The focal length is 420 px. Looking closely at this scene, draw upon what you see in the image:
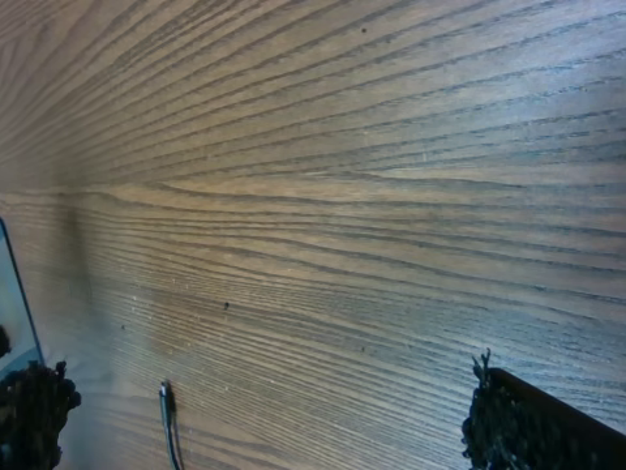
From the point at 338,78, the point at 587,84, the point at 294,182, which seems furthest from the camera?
the point at 294,182

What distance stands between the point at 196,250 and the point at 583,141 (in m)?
0.195

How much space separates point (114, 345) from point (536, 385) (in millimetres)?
301

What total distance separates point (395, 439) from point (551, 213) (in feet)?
0.408

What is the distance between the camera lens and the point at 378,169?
7.01 inches

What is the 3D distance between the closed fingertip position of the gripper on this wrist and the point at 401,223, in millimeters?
103

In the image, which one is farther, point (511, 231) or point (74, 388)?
point (74, 388)

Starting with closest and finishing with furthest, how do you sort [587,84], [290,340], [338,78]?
[587,84] → [338,78] → [290,340]

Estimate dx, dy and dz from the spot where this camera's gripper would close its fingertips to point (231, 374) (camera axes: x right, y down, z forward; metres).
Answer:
(-0.042, 0.052, 0.165)

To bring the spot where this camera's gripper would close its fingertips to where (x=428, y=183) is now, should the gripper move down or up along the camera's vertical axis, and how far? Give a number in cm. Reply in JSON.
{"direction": "up", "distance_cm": 5.4}

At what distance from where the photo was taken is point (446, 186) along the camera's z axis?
165 millimetres

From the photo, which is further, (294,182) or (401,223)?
(294,182)

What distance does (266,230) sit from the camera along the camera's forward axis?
218mm

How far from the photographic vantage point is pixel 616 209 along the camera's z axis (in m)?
0.140

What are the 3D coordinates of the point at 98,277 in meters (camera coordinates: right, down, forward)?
(-0.172, 0.034, 0.323)

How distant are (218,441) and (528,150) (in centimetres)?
25.7

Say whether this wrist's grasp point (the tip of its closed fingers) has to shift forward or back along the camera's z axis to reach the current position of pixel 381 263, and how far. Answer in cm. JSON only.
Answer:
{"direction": "forward", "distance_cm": 9.3}

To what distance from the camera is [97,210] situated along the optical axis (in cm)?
30.3

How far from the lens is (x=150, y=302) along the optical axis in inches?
11.42

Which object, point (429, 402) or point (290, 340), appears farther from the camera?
point (290, 340)

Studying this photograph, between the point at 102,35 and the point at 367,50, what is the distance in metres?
0.185

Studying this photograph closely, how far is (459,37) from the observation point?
0.495 feet

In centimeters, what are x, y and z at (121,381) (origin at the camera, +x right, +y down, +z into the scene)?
(-16.0, 12.3, 34.1)

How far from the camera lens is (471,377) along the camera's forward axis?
0.178 meters

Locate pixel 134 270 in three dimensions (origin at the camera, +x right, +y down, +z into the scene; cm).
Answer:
(-12.8, 2.6, 29.3)

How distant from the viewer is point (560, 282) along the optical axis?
0.501 ft

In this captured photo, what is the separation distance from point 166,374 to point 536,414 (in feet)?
0.902
